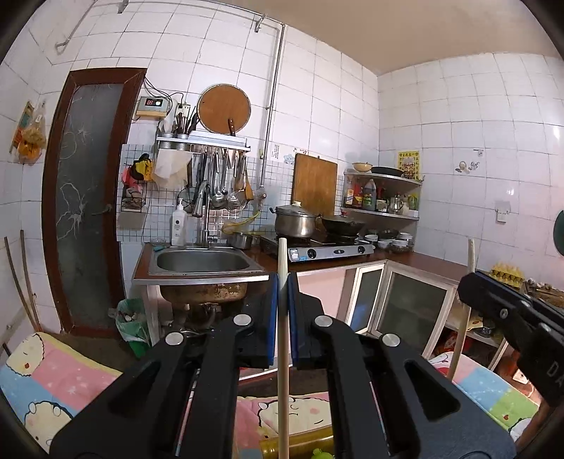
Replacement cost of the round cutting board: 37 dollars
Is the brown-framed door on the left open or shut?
The door on the left is shut.
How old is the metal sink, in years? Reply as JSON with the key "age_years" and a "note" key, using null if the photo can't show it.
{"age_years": null, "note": "The photo can't show how old the sink is."}
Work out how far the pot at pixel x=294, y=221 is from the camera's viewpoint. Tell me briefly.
Close to 1.216 metres.
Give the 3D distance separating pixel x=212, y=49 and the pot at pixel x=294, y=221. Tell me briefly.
Just about 1.366 metres.
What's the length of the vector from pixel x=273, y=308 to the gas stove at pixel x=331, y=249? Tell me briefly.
approx 1.187 metres
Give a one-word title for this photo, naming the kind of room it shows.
Kitchen
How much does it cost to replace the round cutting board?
Replacing the round cutting board costs 37 dollars.
